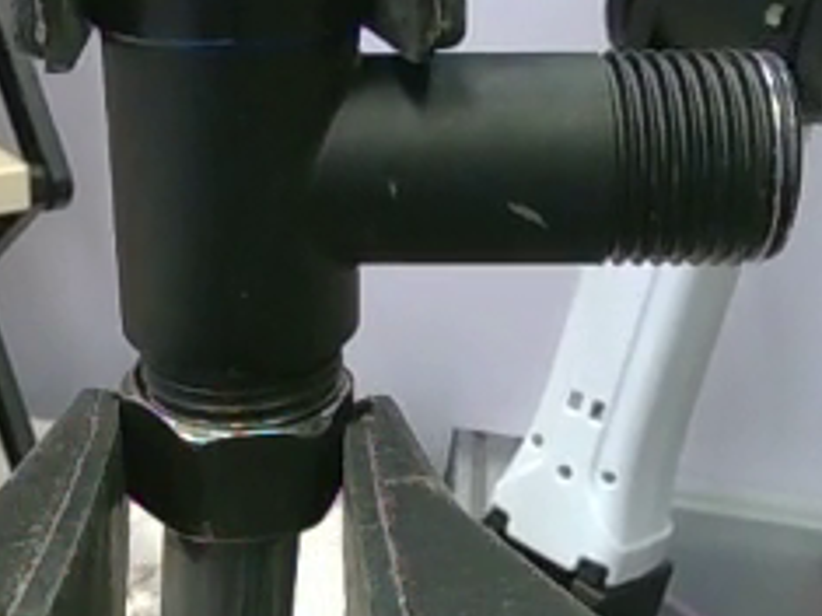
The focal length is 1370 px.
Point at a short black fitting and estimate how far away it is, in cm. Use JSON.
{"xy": [645, 155], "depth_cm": 11.8}
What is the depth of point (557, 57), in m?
0.125
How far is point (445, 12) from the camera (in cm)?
11.6
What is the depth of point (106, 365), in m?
0.941
